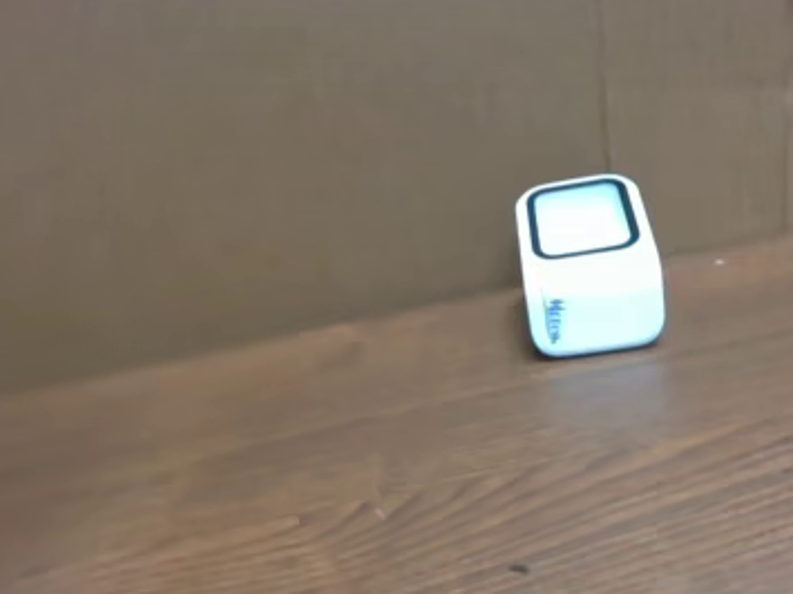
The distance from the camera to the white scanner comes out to 48 cm.
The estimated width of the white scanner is 9 cm.
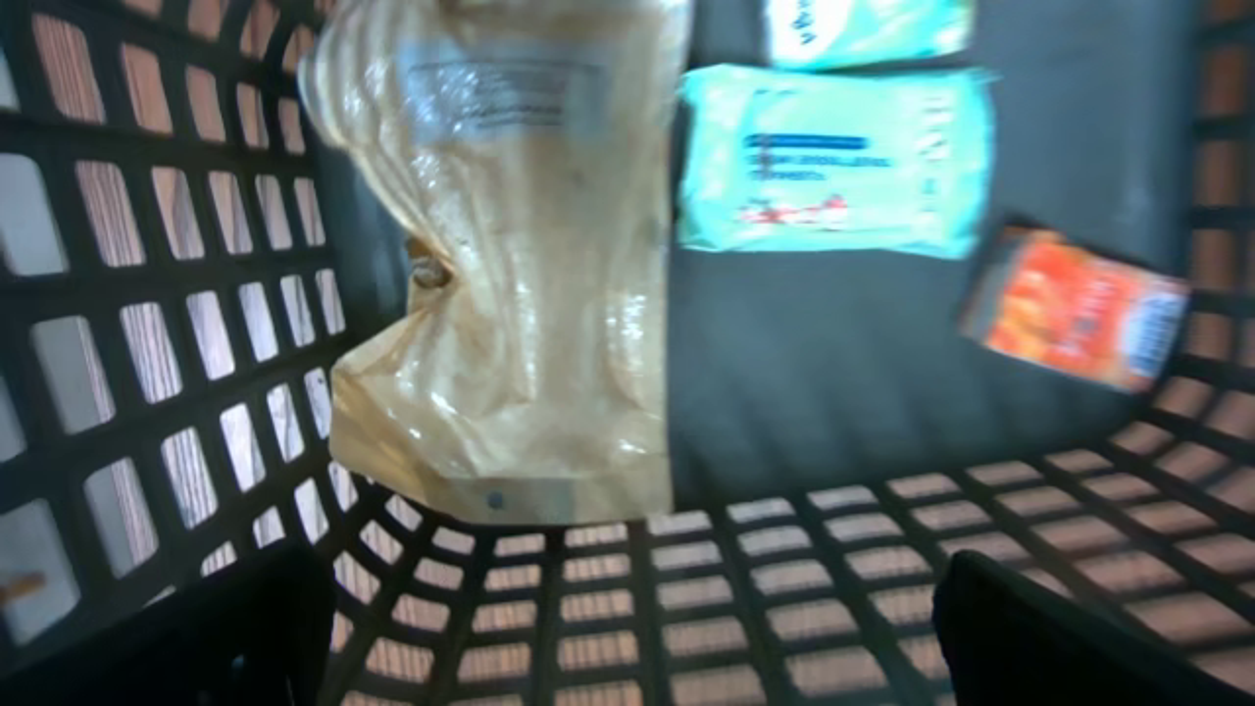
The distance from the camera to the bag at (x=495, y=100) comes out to 21 cm.
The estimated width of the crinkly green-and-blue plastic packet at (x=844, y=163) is 7 cm.
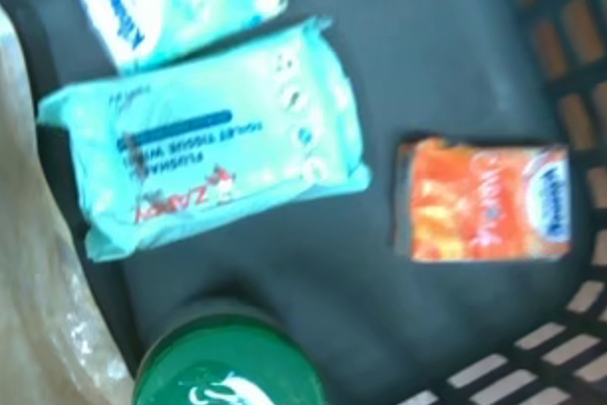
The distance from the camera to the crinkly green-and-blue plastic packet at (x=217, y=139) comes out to 27 cm.
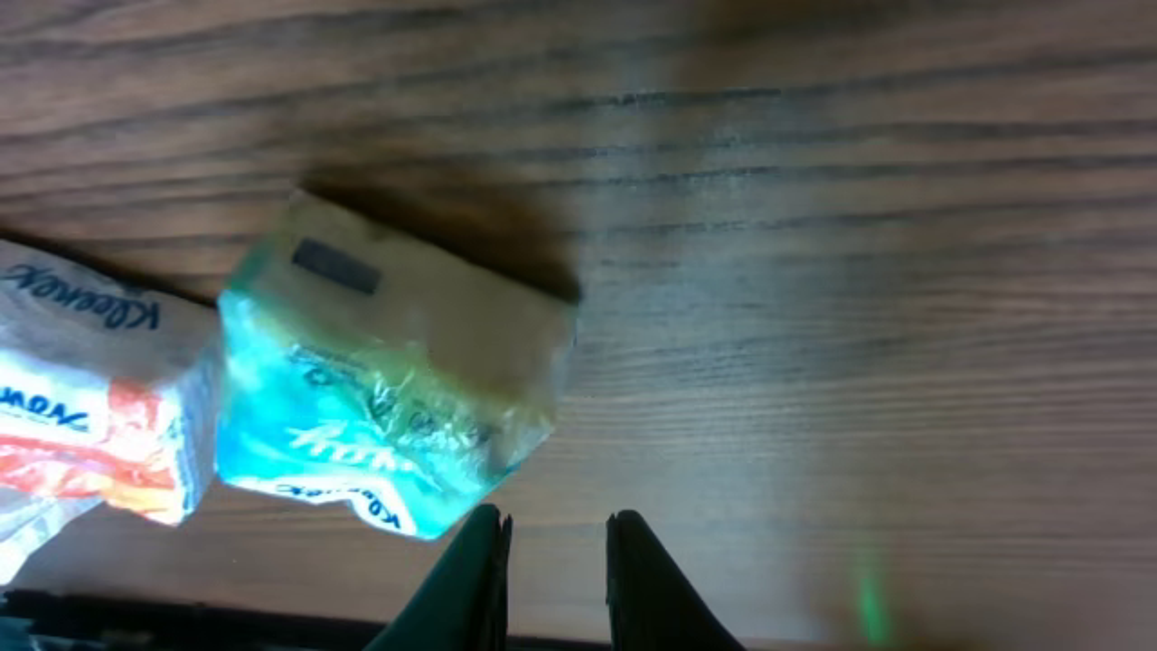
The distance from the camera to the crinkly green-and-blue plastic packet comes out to 9 cm.
